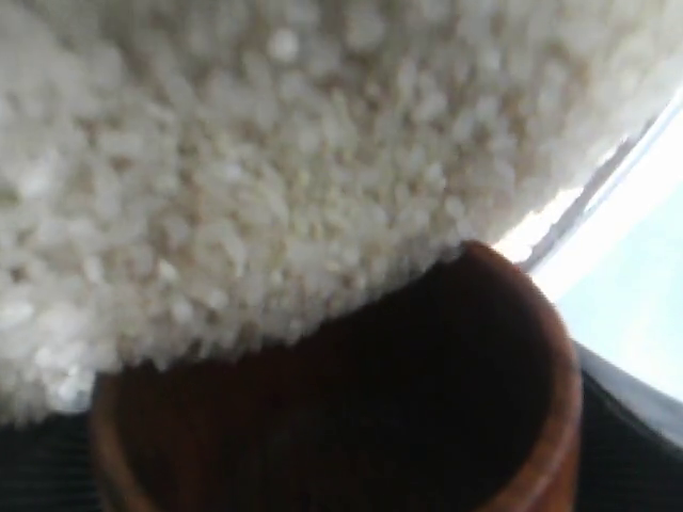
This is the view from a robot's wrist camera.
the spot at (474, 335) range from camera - 105 mm
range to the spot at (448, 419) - 118 mm
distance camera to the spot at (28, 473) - 68 mm
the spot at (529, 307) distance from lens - 91 mm
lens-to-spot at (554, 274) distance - 351 mm
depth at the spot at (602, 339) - 521 mm
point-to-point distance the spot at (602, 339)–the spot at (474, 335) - 482 mm
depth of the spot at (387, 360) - 119 mm
